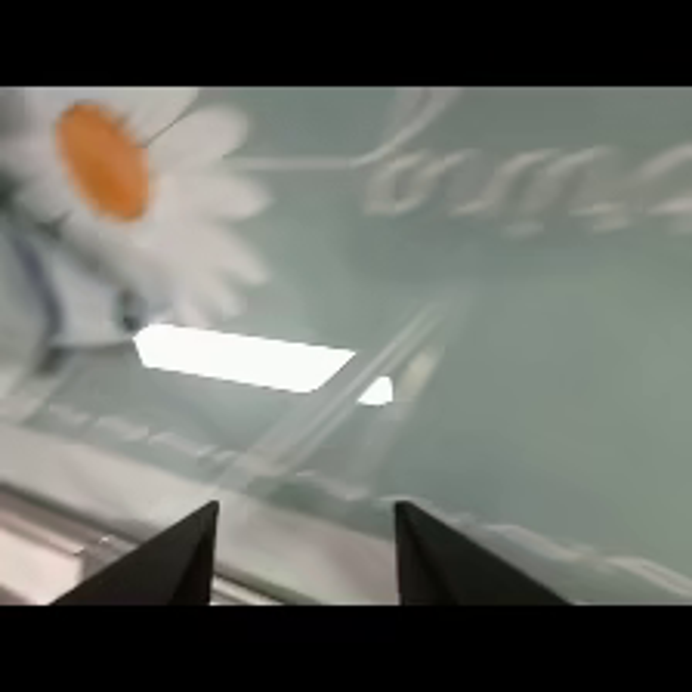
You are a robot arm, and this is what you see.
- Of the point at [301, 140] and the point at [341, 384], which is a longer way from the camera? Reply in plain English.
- The point at [341, 384], it's more distant.
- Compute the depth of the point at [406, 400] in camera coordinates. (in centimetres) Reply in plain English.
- It's roughly 23.7 centimetres from the lens.
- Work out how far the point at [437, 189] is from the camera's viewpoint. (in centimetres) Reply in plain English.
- 18.7 centimetres, roughly.
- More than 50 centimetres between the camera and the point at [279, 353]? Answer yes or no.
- no
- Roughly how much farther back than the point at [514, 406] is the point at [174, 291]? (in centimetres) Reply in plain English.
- Estimated 5.0 centimetres.
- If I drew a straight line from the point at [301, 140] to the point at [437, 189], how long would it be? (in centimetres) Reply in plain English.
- Somewhere around 4.2 centimetres.
